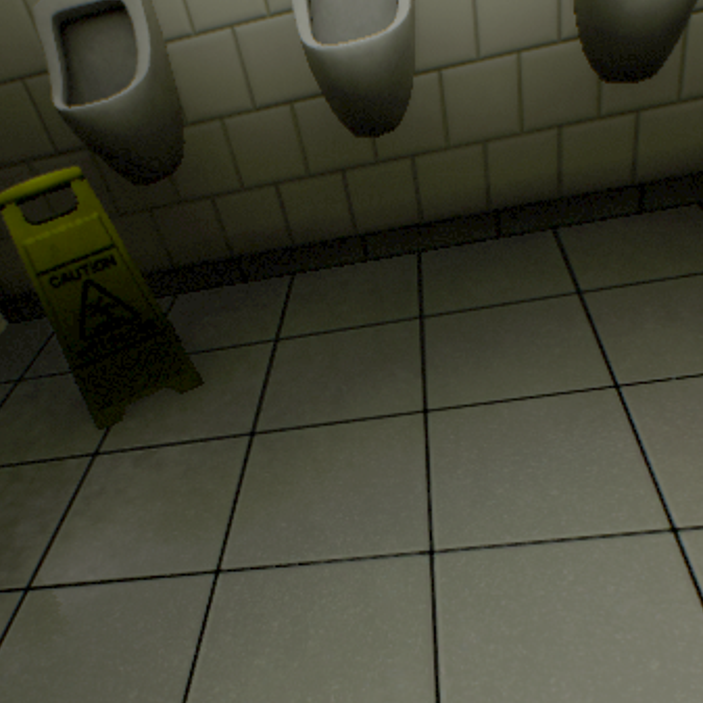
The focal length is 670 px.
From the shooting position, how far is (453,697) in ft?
3.68

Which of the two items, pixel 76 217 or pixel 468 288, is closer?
pixel 76 217

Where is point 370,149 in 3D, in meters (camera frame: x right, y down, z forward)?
(0.07, -0.68, 2.49)

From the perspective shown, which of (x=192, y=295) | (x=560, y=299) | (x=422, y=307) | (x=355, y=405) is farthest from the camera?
(x=192, y=295)

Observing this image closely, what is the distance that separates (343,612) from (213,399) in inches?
38.0

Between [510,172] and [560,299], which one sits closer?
[560,299]

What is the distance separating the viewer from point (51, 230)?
6.31ft

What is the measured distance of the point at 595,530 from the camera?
138 cm

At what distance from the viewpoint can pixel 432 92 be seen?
7.80ft

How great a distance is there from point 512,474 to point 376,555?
0.39 metres

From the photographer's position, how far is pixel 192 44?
234 centimetres

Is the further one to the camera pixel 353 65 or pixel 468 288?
pixel 468 288

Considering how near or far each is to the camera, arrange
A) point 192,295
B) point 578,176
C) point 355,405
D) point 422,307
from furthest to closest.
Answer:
point 192,295, point 578,176, point 422,307, point 355,405

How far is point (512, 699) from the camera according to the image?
110 cm

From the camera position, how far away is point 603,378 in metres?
1.79

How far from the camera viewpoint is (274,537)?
155 cm

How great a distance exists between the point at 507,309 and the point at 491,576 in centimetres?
106

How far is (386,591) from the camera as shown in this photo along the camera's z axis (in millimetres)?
1351

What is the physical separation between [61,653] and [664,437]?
147 centimetres

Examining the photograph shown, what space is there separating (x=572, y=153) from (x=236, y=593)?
6.18 feet

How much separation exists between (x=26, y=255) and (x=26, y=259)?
0.01 m

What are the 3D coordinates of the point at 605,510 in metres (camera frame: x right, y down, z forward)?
(0.55, 0.35, 1.42)

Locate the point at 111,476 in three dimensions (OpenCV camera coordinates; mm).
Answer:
(-691, 370, 1885)
